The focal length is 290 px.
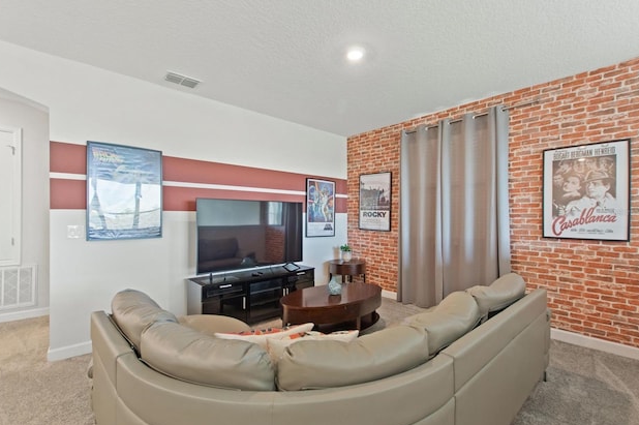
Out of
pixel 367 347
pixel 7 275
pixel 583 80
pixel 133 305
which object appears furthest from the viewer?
pixel 7 275

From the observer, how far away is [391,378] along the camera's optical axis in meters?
1.09

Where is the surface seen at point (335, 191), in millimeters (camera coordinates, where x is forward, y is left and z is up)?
(5188, -289, 377)

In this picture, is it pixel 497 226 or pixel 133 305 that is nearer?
pixel 133 305

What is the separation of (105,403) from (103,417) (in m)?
0.13

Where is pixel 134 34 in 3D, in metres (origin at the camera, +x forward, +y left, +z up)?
(2.29, 1.49, 1.44)

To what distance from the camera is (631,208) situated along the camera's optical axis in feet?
8.91

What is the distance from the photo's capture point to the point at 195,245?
3458 millimetres

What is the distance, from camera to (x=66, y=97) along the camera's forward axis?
270cm

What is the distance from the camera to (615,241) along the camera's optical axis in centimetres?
279

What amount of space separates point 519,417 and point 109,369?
97.8 inches

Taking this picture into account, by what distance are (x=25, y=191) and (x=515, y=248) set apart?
6.18 m

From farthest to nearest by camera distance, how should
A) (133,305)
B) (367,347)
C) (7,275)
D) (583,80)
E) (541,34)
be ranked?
(7,275)
(583,80)
(541,34)
(133,305)
(367,347)

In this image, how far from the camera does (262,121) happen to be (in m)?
4.13

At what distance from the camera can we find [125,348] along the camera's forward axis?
1.30m

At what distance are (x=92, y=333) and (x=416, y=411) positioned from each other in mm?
1813

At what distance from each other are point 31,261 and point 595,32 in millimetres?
6427

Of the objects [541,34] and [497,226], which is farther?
[497,226]

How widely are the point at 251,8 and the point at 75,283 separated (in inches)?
115

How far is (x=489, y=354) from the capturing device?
1.49 metres

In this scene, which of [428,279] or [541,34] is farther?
[428,279]

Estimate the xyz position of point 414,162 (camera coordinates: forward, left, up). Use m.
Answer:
(4.34, -1.43, 0.75)

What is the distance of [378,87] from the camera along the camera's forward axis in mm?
3251
